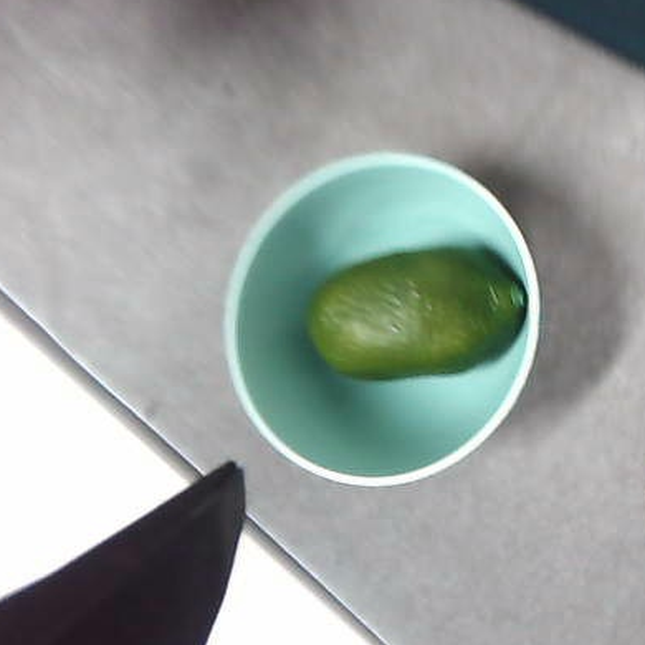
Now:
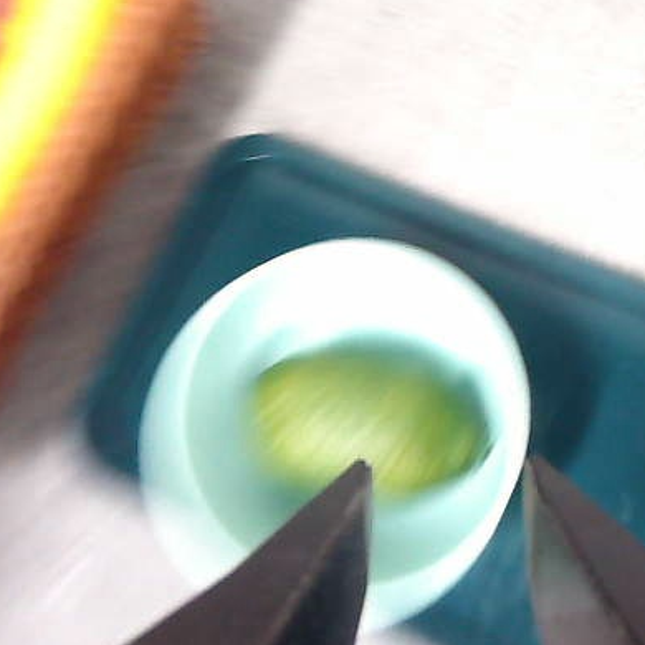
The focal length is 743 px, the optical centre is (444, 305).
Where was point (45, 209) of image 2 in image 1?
out of view
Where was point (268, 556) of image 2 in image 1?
on the gripper
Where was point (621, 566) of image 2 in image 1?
on the gripper
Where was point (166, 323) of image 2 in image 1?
out of view
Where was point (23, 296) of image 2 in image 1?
out of view
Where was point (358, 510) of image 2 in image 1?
on the gripper
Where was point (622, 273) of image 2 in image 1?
out of view
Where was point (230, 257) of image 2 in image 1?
out of view
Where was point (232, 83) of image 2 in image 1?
out of view
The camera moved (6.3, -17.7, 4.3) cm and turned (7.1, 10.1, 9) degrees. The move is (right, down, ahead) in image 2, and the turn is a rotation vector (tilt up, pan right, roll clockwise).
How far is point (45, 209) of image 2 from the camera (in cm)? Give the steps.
In image 1: out of view, so can't triangulate
Depth by eye ≈ 27.2 cm
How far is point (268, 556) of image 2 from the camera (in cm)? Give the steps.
In image 1: it moves with the camera, so can't triangulate
Depth by eye ≈ 9.0 cm
